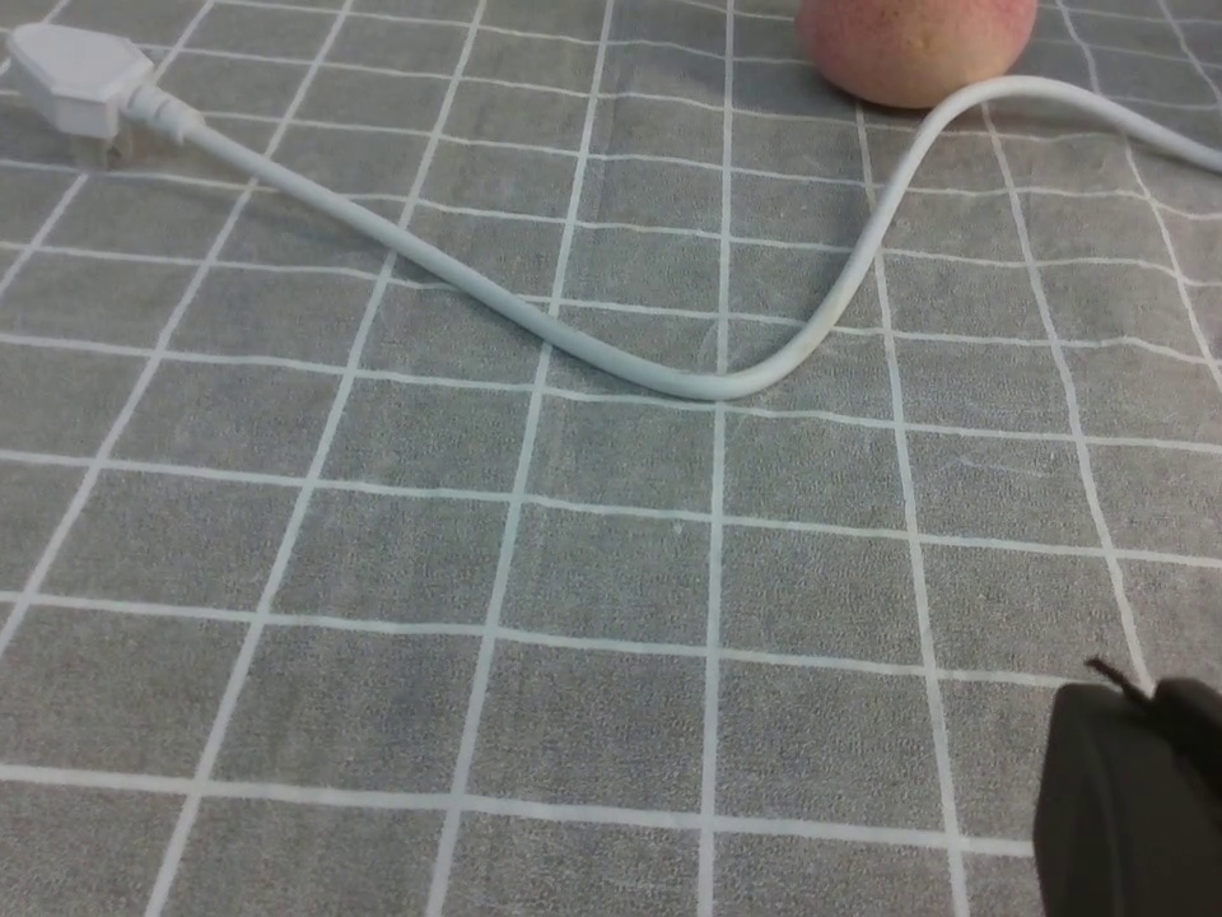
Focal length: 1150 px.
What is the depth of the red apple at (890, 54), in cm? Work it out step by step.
Real size ≈ 7.3 cm
Opposite edges: (807, 54), (1020, 54)
Size in the image = 1020 - 807 = 213 px
Depth = focal length × real size / size in the image = 1150 × 7.3 / 213 = 39.4 cm
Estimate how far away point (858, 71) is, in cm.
40.2
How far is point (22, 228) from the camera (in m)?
0.322
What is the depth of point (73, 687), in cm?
22.9
